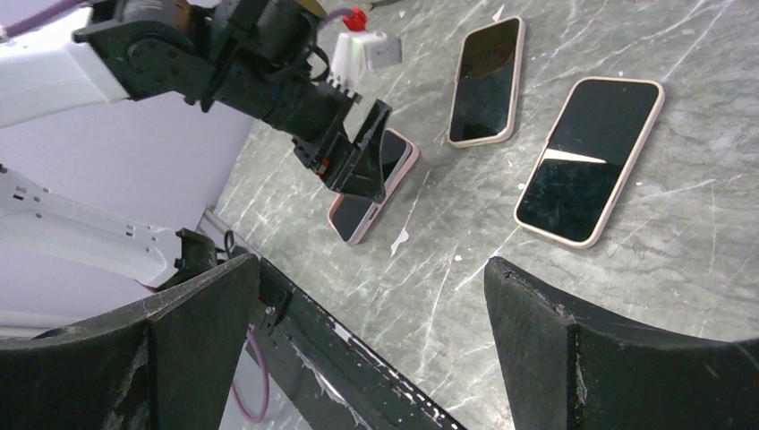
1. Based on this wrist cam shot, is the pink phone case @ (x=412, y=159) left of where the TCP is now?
no
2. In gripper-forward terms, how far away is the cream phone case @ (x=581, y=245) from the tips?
10.2 cm in the pointing direction.
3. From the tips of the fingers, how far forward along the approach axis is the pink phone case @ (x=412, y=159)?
About 27.3 cm, forward only.
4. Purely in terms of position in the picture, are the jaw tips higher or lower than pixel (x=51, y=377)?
In the picture, the jaw tips appear higher than pixel (x=51, y=377).
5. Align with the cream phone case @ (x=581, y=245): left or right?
I'd say right.
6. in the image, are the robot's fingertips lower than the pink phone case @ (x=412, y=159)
Yes.
